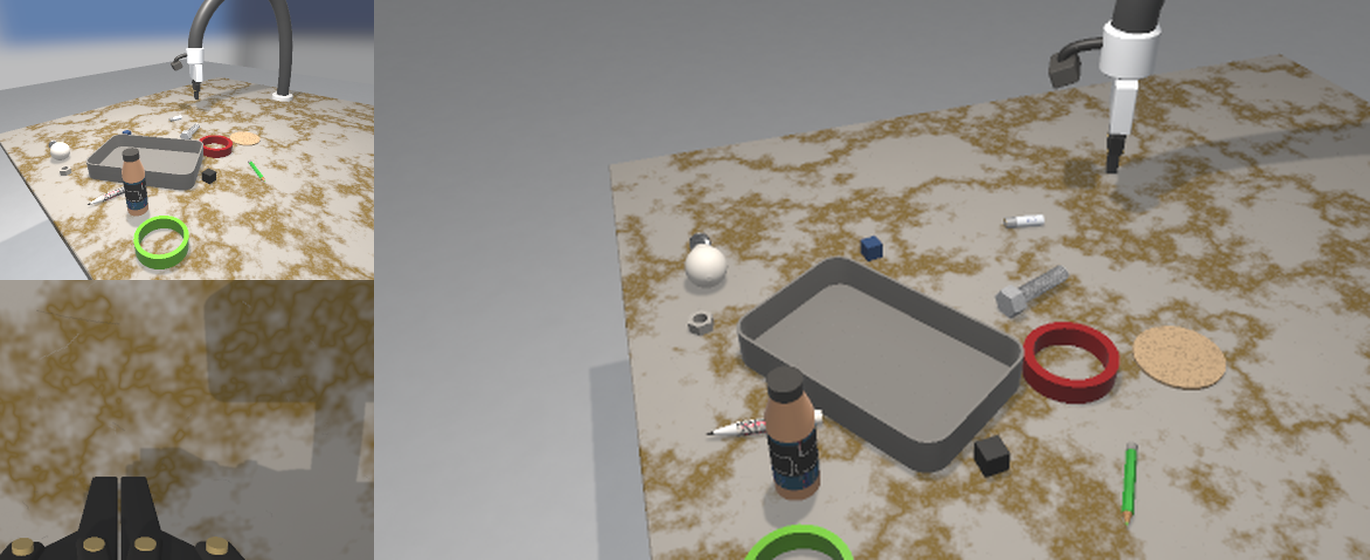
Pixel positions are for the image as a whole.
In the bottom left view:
distance from camera to the spot at pixel column 317, row 500, in cm? Answer: The camera sees the spot at pixel column 317, row 500 at a depth of 20.9 centimetres.
depth from camera for the spot at pixel column 267, row 355
Give it in cm. Answer: The estimated depth of the spot at pixel column 267, row 355 from the camera is 18.3 centimetres.
What depth would a depth sensor at the camera report for the spot at pixel column 209, row 531, in cm? Answer: From the lens, the spot at pixel column 209, row 531 is about 20.7 centimetres away.
From the camera, how far is the spot at pixel column 29, row 415, in cm? Answer: The spot at pixel column 29, row 415 is at a depth of 17.8 centimetres.
